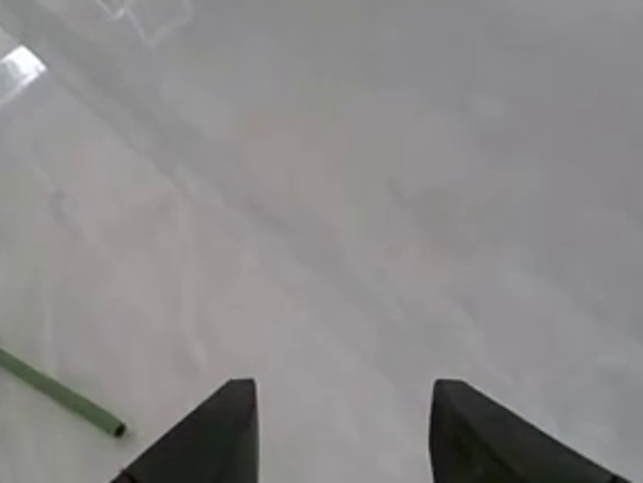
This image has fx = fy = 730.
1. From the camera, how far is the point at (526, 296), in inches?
6.8
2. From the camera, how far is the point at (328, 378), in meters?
0.172
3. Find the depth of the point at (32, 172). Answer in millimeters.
245
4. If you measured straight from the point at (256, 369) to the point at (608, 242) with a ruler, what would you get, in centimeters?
8.9
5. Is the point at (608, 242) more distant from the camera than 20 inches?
no
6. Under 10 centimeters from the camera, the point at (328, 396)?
no
